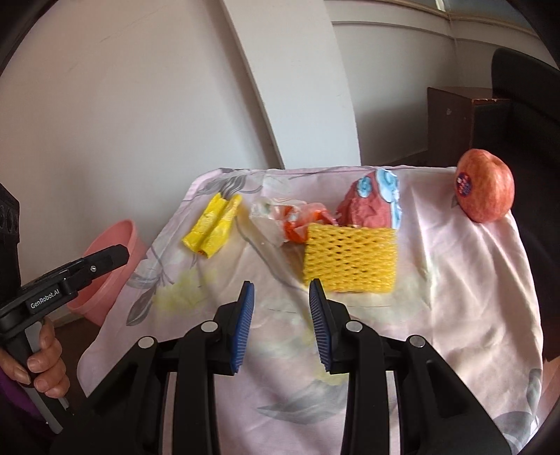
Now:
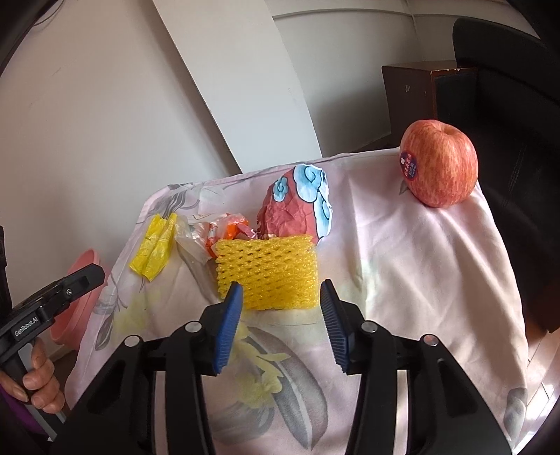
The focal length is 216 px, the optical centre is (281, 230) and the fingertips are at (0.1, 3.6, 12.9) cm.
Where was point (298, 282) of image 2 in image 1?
[382, 268]
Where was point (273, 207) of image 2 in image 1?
[359, 201]
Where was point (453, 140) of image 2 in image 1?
[499, 170]
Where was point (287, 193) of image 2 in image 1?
[371, 191]
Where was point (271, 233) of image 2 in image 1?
[356, 224]
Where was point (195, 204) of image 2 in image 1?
[256, 189]
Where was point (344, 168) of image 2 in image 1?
[407, 178]
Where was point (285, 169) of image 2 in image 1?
[357, 171]
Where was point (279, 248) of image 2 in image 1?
[369, 236]
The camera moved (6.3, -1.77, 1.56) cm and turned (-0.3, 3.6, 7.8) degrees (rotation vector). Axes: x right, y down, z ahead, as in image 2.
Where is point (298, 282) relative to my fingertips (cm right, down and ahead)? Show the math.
In image 1: (382, 268)
Lens distortion: too large to triangulate
Estimated depth ~ 14.9 cm
Right of the camera = (x - centre x) * depth / focal length = (298 - 281) * 14.9 / 216 = 1.2 cm
Down from the camera = (y - centre y) * depth / focal length = (282 - 230) * 14.9 / 216 = 3.6 cm
Offset = (right, down, depth) - fingertips = (1.2, 3.6, 14.9) - (0.1, 3.6, 12.9) = (1.1, 0.0, 2.0) cm
Between the fingers? no
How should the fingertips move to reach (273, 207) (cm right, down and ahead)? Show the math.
In image 1: (359, 201)
Lens distortion: small
Without the rotation = (359, 201) rotated by (0.3, -3.6, -7.8) degrees = (339, 191)
Shift in x = 339 - 273 = 66 px
Pixels from centre = 339 - 281 = 58 px
Depth = (focal length * move right - pixels from centre * move ahead) / shift = (216 * 6.3 - 58 * 1.56) / 66 = (1360.8 - 90.48) / 66 = 1270.32 / 66 = 19.2 cm
Right of the camera = (x - centre x) * depth / focal length = (273 - 281) * 19.2 / 216 = -0.7 cm
Down from the camera = (y - centre y) * depth / focal length = (207 - 230) * 19.2 / 216 = -2.0 cm
Offset = (right, down, depth) - fingertips = (-0.7, -2.0, 19.2) - (0.1, 3.6, 12.9) = (-0.8, -5.6, 6.3) cm
Between the fingers? no
